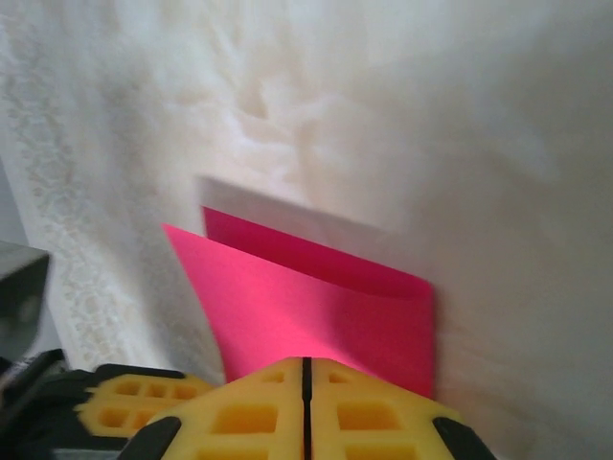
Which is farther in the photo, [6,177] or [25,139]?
[6,177]

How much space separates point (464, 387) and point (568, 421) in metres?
0.019

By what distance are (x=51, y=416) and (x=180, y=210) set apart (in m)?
0.092

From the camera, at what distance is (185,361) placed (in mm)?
201

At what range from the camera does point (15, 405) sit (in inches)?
5.78

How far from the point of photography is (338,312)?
10.1cm

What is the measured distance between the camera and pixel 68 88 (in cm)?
21.7

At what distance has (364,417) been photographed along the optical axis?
0.235 ft

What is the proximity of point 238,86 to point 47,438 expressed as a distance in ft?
0.443

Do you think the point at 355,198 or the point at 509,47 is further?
the point at 355,198

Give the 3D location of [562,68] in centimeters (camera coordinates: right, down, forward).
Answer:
(3.7, -2.4, 5.4)

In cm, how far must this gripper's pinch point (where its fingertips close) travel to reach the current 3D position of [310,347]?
2.2

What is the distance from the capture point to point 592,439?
0.065 metres

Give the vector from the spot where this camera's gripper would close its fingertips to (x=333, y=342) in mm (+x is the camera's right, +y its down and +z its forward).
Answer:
(7, -5, 13)

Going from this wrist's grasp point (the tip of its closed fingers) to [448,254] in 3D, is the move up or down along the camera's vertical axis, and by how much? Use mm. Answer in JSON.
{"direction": "up", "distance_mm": 31}

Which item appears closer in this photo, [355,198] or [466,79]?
[466,79]

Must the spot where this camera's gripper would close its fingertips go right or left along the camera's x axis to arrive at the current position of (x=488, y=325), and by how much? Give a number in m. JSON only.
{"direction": "right", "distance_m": 0.035}

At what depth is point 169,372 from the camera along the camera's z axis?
17.5cm

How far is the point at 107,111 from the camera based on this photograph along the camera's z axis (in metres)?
0.184

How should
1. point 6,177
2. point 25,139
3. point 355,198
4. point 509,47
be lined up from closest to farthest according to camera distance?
point 509,47
point 355,198
point 25,139
point 6,177

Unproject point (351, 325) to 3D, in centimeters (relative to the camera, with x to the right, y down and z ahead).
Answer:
(1.2, 2.4, 9.9)

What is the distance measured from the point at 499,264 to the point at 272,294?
7.0 centimetres

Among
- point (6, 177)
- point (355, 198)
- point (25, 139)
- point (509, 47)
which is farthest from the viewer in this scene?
point (6, 177)

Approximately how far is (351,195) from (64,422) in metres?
0.135

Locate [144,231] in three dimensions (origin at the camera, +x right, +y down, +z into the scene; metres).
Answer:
(-0.083, -0.001, 0.192)

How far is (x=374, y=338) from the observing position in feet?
0.310

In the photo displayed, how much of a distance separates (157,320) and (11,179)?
42.5 centimetres
